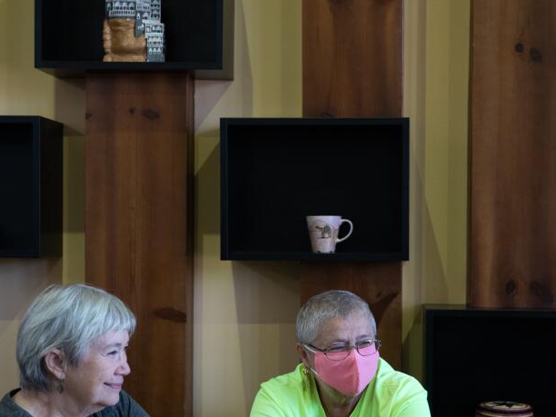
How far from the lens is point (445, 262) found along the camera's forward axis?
3217 mm

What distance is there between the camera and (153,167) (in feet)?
10.5

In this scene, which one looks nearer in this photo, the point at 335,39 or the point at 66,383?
the point at 66,383

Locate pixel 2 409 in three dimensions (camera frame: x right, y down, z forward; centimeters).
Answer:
(-57, 42, 206)

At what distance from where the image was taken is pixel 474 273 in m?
3.10

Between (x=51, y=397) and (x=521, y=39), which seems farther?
(x=521, y=39)

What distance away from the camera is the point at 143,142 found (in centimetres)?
321

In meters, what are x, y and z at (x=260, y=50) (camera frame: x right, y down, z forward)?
(-0.06, -0.52, 3.30)

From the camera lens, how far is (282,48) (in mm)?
3290

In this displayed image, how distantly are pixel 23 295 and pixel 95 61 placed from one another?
816mm

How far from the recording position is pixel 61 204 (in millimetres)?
3338

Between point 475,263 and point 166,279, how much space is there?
3.23 ft

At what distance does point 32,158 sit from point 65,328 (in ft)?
4.28

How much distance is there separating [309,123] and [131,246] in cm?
70

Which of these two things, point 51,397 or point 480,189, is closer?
point 51,397

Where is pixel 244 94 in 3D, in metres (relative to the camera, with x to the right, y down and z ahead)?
(-0.11, -0.38, 3.29)

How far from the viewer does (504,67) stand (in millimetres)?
3111

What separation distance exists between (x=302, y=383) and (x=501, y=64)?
1232 millimetres

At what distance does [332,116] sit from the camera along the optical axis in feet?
10.4

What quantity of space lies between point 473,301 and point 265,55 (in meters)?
1.05

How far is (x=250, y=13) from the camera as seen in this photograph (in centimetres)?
330
